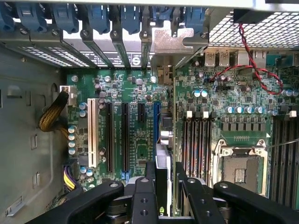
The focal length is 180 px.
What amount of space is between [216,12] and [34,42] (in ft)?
0.413

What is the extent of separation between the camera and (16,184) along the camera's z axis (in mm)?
151

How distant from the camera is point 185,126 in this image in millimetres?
241

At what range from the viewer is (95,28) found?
117 mm

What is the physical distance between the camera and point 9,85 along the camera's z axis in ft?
0.469

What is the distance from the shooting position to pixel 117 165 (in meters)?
0.242

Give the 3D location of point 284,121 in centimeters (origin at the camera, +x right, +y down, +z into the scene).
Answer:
(18.1, 1.0, 24.3)

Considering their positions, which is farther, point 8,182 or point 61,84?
point 61,84

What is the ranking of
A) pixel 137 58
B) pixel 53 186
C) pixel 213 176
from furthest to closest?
1. pixel 213 176
2. pixel 53 186
3. pixel 137 58

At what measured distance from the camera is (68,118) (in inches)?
9.27

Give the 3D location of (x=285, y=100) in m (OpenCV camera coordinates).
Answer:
(0.185, -0.019, 0.247)

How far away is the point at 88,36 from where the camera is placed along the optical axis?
0.125m

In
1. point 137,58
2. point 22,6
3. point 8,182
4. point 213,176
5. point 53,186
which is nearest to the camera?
point 22,6

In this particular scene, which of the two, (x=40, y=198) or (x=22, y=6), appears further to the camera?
(x=40, y=198)

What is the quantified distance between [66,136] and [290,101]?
0.304 metres

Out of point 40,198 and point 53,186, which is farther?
point 53,186

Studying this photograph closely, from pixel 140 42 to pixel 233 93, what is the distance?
0.163 m

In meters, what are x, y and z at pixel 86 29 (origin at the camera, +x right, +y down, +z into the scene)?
(-0.042, -0.057, 0.123)

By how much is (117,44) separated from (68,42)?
1.39 inches

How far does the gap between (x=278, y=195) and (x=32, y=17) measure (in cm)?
33.5

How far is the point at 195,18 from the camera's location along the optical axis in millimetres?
112

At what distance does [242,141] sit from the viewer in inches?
9.75

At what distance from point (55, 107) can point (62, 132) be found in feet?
0.246
